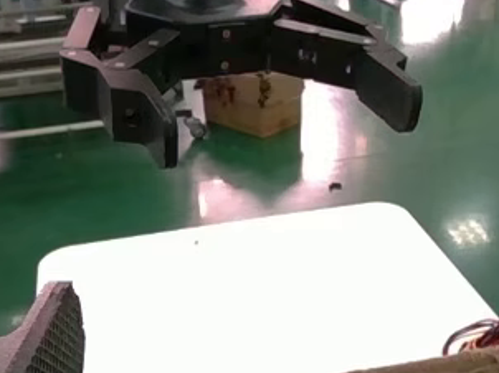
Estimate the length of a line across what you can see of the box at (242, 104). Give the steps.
True span ~ 44.8 cm
Edges: (205, 104), (299, 104)
Span in pixels = 299 - 205 = 94 px
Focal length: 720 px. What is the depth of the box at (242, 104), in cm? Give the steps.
Distance from the camera = focal length * true span / span in pixels = 720 * 44.8 / 94 = 343.1 cm
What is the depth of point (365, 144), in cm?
317.3
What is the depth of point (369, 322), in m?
0.914
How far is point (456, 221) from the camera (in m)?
2.620
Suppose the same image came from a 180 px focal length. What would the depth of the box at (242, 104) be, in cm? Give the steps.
Distance from the camera = focal length * true span / span in pixels = 180 * 44.8 / 94 = 85.8 cm
